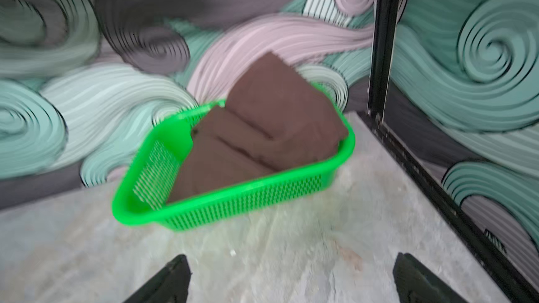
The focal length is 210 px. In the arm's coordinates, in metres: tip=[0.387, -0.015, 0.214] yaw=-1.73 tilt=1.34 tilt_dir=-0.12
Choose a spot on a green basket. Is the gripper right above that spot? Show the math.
Green basket: pixel (139, 206)
Going straight down, the gripper lands: below the picture
Offset right in the picture ≈ -0.258 m
Offset up in the picture ≈ 0.155 m
Picture right, in the arm's axes = (cos(yaw), sin(yaw)) = (cos(-1.73), sin(-1.73)) = (-0.159, -0.987)
Picture up, in the arm's axes = (-sin(yaw), cos(yaw)) = (0.987, -0.159)
Move = offset right * picture right + offset up * picture up = -0.258 * (-0.159, -0.987) + 0.155 * (0.987, -0.159) = (0.194, 0.230) m
New position = tip + move = (0.387, -0.015) + (0.194, 0.230) = (0.581, 0.215) m
Distance to move = sqrt(0.194^2 + 0.230^2) = 0.301 m
Lined up (within 0.02 m)? 0.301 >= 0.02, so no
